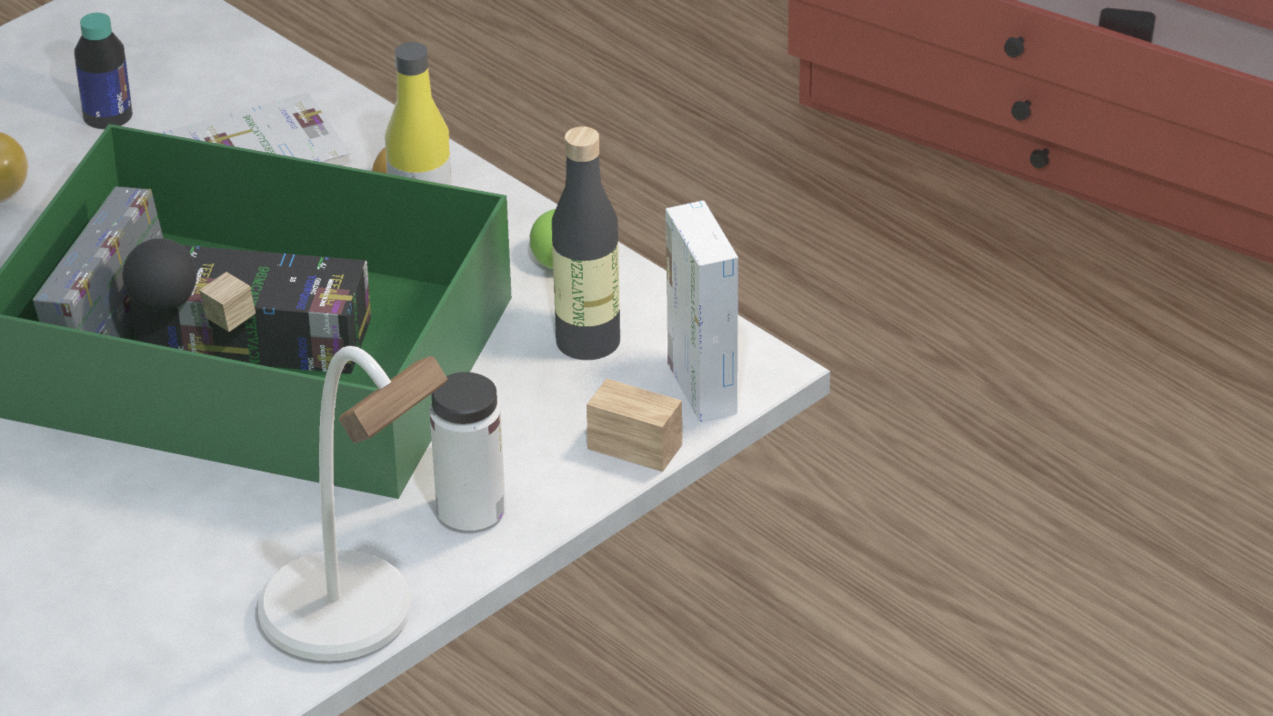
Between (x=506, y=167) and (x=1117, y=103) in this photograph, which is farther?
(x=506, y=167)

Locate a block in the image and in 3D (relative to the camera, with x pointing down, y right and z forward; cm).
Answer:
(227,302), at (-5.0, -36.6, 315.9)

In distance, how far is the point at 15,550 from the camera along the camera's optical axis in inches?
120.36

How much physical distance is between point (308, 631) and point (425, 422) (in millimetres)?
269

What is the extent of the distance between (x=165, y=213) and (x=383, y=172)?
0.212 m

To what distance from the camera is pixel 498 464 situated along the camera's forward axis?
3034mm

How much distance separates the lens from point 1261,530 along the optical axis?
4.423m

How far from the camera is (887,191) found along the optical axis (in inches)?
196.56

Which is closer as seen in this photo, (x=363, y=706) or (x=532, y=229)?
(x=532, y=229)

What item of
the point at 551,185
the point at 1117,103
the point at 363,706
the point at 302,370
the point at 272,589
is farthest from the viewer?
the point at 551,185

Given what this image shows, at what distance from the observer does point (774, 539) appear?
442.4 cm

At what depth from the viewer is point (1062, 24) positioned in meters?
4.665

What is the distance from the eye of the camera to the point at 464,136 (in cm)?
511.2

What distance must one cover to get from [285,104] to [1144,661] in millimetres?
1336

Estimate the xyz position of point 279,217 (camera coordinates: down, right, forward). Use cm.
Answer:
(-13.3, -33.8, 334.6)

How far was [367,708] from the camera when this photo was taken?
165.39 inches

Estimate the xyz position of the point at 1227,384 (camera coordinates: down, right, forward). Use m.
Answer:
(0.035, 0.777, 4.647)

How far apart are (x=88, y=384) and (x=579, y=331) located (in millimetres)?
447
